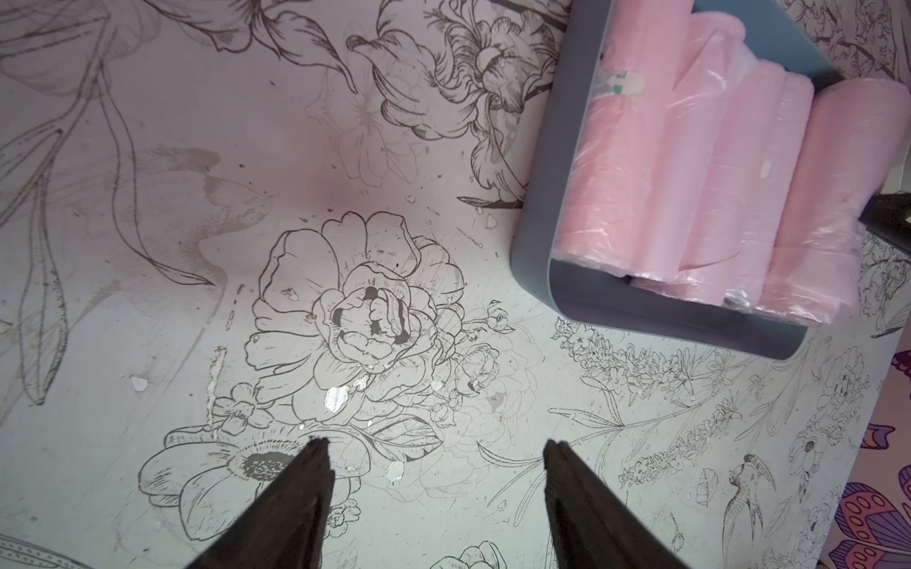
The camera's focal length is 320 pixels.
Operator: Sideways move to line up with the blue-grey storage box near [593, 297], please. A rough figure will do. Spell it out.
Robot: right: four inches
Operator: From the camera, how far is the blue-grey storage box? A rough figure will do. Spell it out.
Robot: eight inches
